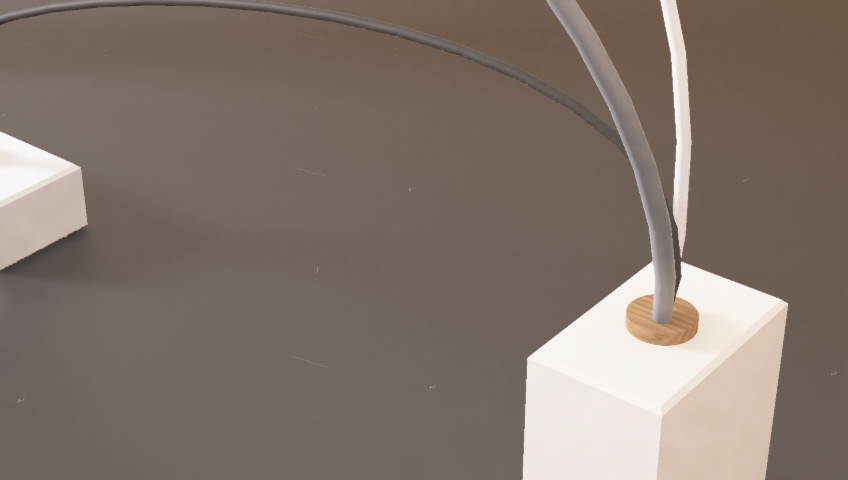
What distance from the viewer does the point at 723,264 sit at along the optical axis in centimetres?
81.2

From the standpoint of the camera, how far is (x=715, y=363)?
22.60 inches

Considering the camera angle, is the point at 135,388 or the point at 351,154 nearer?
the point at 135,388

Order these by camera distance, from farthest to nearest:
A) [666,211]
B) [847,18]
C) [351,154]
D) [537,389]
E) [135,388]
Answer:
[847,18]
[351,154]
[135,388]
[537,389]
[666,211]

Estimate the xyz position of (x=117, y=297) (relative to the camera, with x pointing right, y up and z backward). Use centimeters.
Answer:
(-14.1, -2.7, -78.6)

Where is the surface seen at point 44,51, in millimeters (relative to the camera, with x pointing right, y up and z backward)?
(-227, 113, -1019)

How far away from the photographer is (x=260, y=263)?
0.812 m

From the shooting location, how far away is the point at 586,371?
56.8 centimetres

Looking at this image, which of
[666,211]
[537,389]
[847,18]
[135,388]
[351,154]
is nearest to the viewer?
[666,211]

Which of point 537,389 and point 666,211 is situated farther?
point 537,389

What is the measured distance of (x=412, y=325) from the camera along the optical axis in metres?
0.766

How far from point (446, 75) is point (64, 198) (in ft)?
0.864

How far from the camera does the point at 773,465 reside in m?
0.680

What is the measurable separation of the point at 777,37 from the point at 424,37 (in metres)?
0.490

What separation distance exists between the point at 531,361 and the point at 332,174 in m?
0.330

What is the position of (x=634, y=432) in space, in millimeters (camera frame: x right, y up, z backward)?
(69, -63, -561)

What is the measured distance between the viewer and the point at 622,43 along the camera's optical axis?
103.0 centimetres

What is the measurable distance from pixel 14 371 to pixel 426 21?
0.416 meters

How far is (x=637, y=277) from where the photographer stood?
2.030ft

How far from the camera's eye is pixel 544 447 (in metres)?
0.591

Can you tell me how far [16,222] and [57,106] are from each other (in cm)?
16.9

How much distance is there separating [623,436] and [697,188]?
0.333m
